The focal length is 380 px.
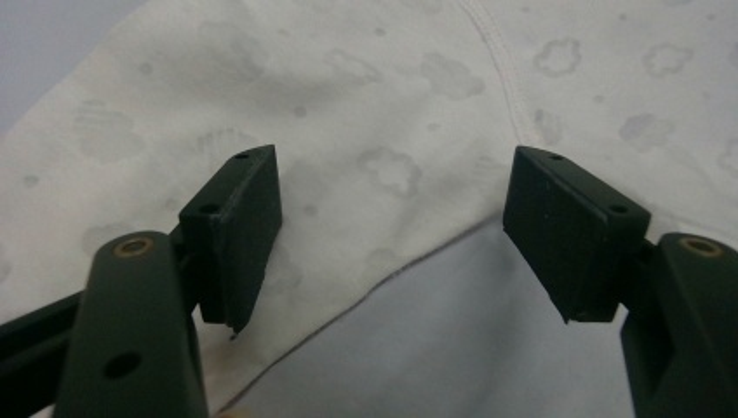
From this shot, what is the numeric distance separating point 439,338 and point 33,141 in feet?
0.408

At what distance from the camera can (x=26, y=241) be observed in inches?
3.80

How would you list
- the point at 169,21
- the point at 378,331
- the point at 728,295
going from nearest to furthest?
the point at 728,295, the point at 378,331, the point at 169,21

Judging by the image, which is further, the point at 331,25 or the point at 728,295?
the point at 331,25

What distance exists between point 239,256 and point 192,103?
60 millimetres

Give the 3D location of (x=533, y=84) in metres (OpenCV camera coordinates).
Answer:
(0.056, -0.042, 0.128)

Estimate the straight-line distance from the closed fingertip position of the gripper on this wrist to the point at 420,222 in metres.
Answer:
0.013

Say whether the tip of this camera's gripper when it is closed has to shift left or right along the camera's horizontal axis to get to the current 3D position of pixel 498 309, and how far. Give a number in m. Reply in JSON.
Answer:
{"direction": "right", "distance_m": 0.032}

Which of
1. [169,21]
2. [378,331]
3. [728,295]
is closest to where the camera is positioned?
[728,295]

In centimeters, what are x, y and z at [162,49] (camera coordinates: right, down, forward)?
(-6.4, -5.0, 11.7)

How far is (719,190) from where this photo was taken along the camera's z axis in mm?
124

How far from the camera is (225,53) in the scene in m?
0.119

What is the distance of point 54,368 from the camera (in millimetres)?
64

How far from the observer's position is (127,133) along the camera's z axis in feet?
0.354

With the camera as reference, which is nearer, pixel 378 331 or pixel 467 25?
pixel 378 331

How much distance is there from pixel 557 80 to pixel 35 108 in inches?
6.41

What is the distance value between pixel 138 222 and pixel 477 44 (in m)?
0.120

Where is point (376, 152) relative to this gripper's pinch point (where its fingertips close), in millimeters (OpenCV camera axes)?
(-2, -12, 6)

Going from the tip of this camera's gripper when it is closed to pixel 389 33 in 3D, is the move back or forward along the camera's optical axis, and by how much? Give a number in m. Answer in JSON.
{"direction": "forward", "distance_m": 0.019}

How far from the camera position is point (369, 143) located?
0.115 meters

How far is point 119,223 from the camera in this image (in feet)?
0.330

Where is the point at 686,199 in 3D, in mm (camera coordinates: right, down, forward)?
(103, -3, 121)

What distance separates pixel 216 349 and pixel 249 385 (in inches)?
0.48

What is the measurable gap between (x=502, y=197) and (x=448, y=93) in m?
0.038

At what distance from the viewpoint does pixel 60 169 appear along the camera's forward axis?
103mm

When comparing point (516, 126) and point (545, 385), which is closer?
point (545, 385)

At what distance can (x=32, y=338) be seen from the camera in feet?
0.213
